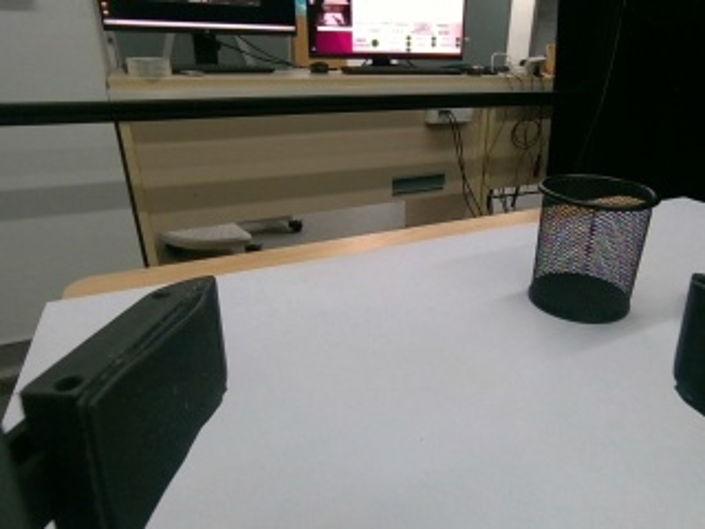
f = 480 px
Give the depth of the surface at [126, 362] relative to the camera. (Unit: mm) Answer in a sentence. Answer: Measured from the camera, the surface at [126, 362] is 67 mm away.
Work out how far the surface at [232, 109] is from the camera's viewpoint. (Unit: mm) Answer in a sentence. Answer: Seen from the camera, the surface at [232, 109] lies at a depth of 1087 mm.
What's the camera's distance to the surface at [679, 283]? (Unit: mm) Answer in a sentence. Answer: Relative to the camera, the surface at [679, 283] sits at a depth of 421 mm.
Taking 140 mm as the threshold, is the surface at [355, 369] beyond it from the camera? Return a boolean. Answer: True
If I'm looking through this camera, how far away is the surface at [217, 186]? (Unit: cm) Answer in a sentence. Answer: The distance between the lens and the surface at [217, 186] is 145.8 cm.
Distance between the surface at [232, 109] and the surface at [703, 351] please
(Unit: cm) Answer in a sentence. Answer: The distance of the surface at [232, 109] from the surface at [703, 351] is about 112.0 cm.
